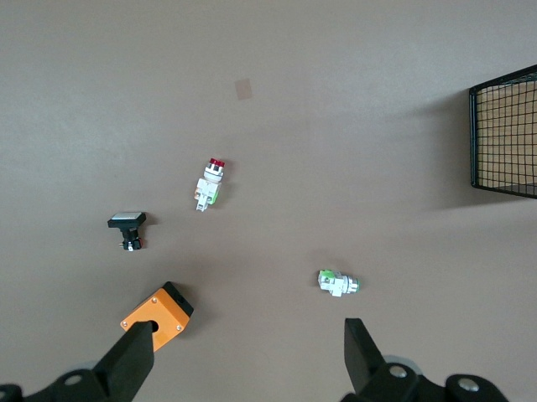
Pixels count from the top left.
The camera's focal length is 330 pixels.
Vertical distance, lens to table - 0.53 meters
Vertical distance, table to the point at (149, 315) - 0.07 meters
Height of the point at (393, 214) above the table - 0.00 meters
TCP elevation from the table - 0.38 meters
